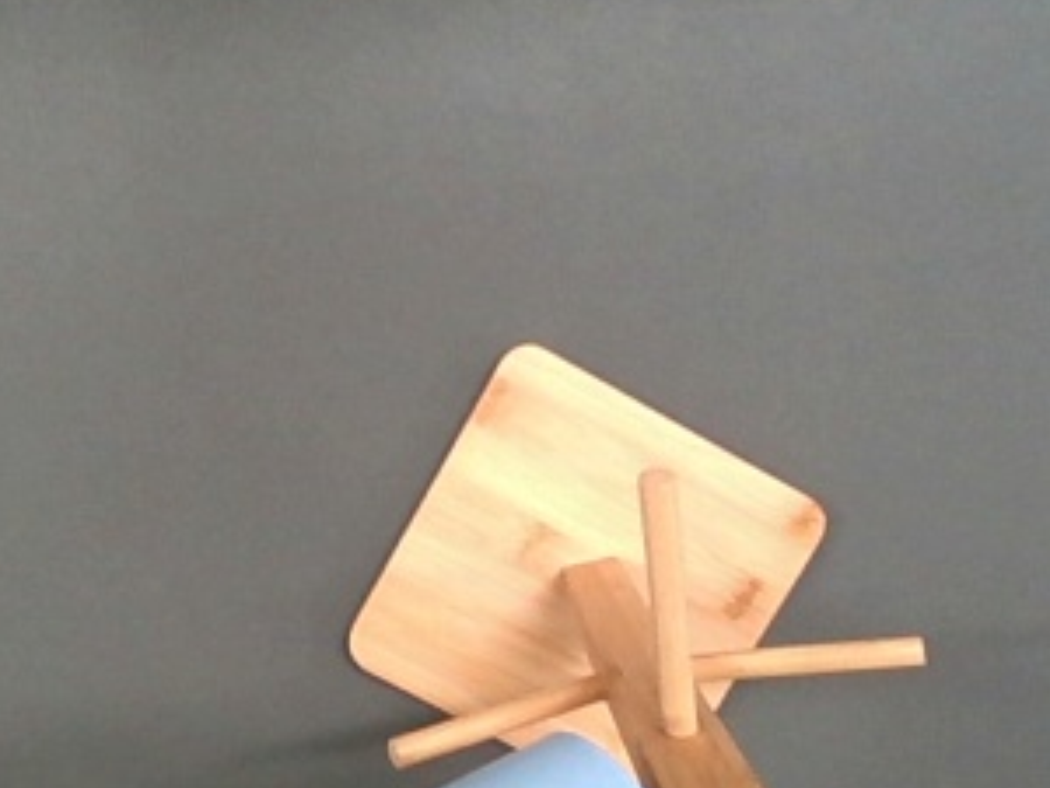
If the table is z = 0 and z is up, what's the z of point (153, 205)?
Its height is 0.0 inches.

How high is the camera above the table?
It's 23.3 inches up.

